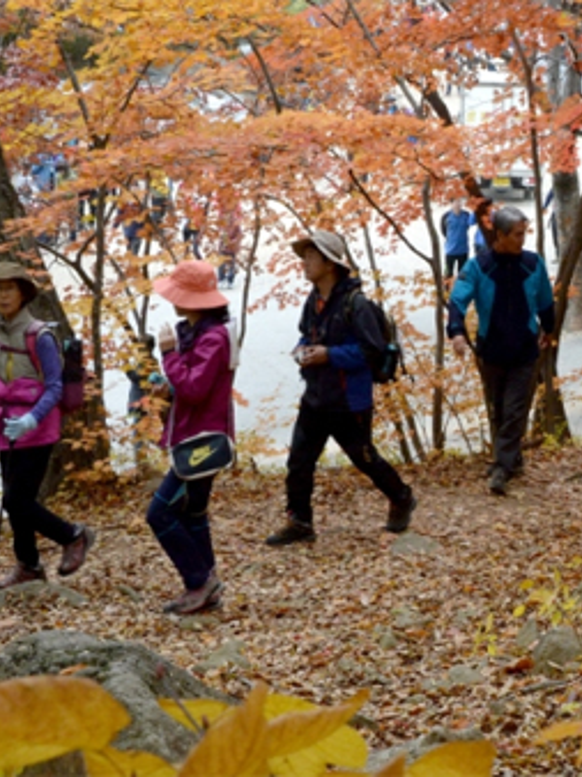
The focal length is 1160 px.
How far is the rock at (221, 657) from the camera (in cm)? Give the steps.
Edges: (194, 666), (249, 662)
Actual size ≈ 24.4 cm
Size in the image = √((249 - 194)² + (666 - 662)²) = 55 px
Distance from the camera = focal length × actual size / size in the image = 1160 × 24.4 / 55 = 514.6 cm
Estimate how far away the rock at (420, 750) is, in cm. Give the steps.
Edges: (366, 764), (480, 731)
Actual size ≈ 33.5 cm
Size in the image = √((480 - 366)² + (764 - 731)²) = 119 px
Distance from the camera = focal length × actual size / size in the image = 1160 × 33.5 / 119 = 326.6 cm
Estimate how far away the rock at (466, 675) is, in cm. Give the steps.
Edges: (447, 679), (485, 676)
Actual size ≈ 15.5 cm
Size in the image = √((485 - 447)² + (679 - 676)²) = 38 px
Distance from the camera = focal length × actual size / size in the image = 1160 × 15.5 / 38 = 473.2 cm
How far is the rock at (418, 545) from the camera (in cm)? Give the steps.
Edges: (389, 547), (439, 543)
Actual size ≈ 31.2 cm
Size in the image = √((439 - 389)² + (547 - 543)²) = 50 px
Distance from the camera = focal length × actual size / size in the image = 1160 × 31.2 / 50 = 723.8 cm
